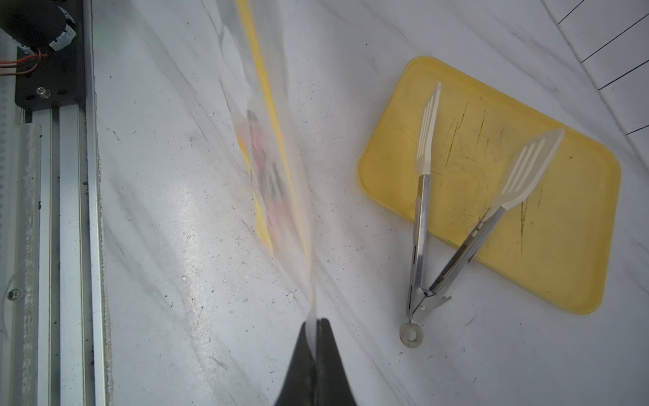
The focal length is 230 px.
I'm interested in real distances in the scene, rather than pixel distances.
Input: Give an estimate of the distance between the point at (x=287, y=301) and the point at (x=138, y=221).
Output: approximately 182mm
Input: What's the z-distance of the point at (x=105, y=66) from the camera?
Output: approximately 289mm
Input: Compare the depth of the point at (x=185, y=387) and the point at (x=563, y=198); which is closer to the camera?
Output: the point at (x=185, y=387)
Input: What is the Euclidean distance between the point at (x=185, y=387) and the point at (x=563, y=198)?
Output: approximately 487mm
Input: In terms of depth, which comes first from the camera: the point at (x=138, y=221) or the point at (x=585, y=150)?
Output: the point at (x=138, y=221)
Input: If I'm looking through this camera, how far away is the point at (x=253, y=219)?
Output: approximately 261mm
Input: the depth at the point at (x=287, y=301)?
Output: approximately 240mm
